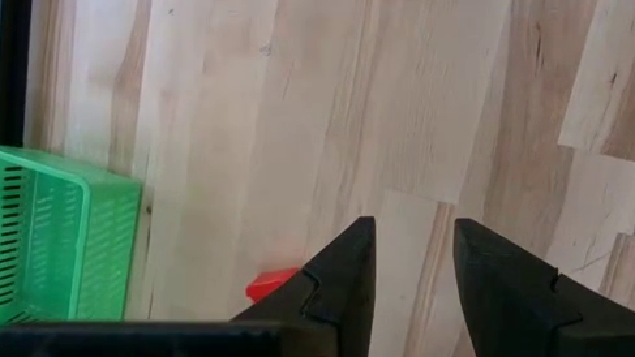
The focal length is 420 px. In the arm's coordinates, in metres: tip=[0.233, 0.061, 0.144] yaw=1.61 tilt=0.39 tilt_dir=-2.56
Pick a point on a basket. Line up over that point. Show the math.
Basket: at (44, 206)
Going straight down, the gripper lands at: (446, 200)
Error right in the image ≈ -0.297 m
Error up in the image ≈ -0.007 m
Image right, in the arm's axes = (cos(yaw), sin(yaw)) = (cos(1.61), sin(1.61)) = (-0.039, 0.999)
Image up, in the arm's axes = (-sin(yaw), cos(yaw)) = (-0.999, -0.039)
Move = error right * image right + error up * image up = -0.297 * (-0.039, 0.999) + (-0.007) * (-0.999, -0.039) = (0.019, -0.296) m
New position = tip + move = (0.233, 0.061) + (0.019, -0.296) = (0.252, -0.235) m
Distance to move = sqrt(0.019^2 + (-0.296)^2) = 0.297 m
Lined up to begin with (within 0.02 m)? 0.297 >= 0.02, so no
